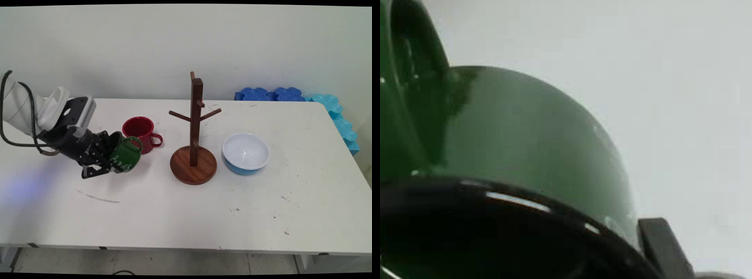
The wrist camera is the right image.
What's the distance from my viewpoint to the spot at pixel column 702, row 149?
32.0cm
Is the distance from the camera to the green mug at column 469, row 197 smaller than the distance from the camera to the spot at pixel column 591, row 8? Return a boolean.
true
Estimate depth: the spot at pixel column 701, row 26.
33.1cm
